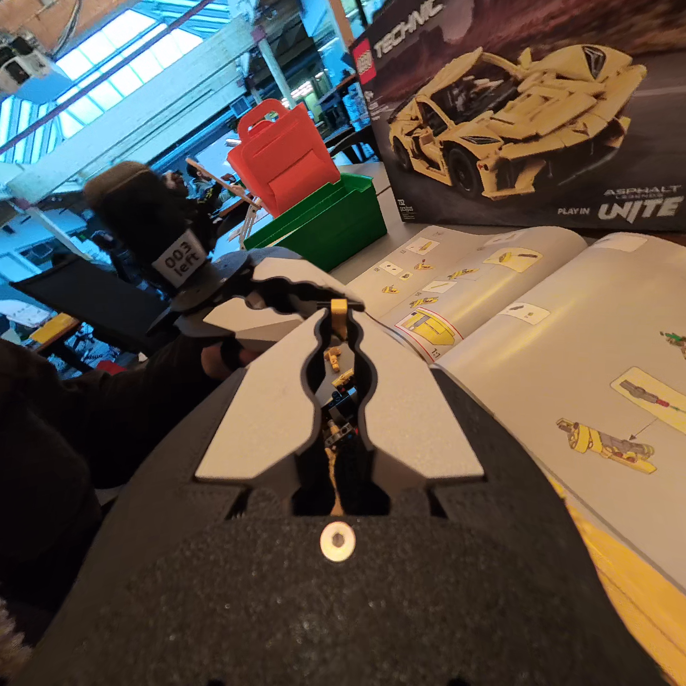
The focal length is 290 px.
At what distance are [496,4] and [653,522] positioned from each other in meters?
0.394

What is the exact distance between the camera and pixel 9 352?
283 millimetres

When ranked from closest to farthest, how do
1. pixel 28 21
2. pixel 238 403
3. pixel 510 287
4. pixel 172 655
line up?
pixel 172 655 → pixel 238 403 → pixel 510 287 → pixel 28 21

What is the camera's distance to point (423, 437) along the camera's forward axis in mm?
72

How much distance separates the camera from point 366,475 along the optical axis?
0.076 meters

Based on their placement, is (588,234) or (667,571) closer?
(667,571)

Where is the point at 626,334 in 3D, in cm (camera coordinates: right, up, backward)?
(19.1, 0.6, -19.3)

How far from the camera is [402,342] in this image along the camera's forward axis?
0.279m

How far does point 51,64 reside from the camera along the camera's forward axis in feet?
10.356

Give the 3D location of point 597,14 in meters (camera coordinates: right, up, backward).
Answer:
(0.183, 0.236, -0.206)

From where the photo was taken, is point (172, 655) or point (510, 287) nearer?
point (172, 655)

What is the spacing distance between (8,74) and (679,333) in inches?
210.31

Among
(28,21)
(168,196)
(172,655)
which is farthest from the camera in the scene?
(28,21)

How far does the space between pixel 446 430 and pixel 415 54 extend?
44.1cm

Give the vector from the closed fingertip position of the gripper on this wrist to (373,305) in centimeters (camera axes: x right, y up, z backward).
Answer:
(4.3, 3.7, -24.8)

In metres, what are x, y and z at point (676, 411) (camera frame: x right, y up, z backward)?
(0.191, -0.039, -0.165)

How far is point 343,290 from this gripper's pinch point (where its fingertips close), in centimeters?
2.0

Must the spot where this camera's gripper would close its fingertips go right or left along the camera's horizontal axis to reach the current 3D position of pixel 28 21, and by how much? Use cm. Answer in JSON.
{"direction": "left", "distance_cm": 343.9}

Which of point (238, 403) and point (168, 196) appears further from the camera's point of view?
point (168, 196)

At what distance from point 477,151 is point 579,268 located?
0.201 m

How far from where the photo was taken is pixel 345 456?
231mm

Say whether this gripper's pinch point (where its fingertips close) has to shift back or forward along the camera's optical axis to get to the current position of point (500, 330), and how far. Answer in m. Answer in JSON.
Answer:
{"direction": "forward", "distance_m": 0.077}

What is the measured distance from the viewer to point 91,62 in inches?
176.94

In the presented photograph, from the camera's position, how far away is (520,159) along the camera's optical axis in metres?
0.307

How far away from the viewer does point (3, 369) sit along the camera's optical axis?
26.6cm

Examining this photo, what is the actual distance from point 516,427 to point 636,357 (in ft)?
0.288

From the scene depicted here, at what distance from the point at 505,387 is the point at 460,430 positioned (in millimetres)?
155
